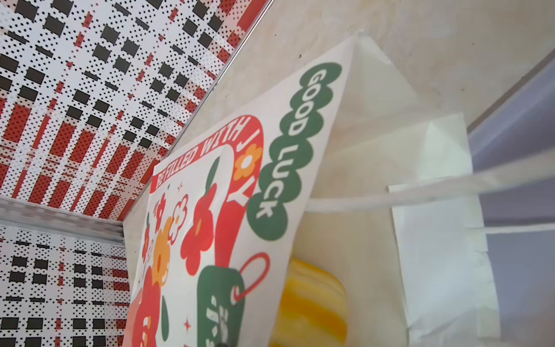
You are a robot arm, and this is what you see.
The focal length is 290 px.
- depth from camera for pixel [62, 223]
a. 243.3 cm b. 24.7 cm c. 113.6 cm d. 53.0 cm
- d
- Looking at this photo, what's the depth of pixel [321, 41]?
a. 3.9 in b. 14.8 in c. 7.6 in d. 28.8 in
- b
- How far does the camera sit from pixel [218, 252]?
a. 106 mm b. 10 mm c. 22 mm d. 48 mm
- a
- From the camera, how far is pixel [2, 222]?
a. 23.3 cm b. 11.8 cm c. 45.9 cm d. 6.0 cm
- c
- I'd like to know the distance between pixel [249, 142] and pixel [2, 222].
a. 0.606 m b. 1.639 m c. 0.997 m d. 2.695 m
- a
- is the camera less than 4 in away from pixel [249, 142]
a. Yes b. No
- b
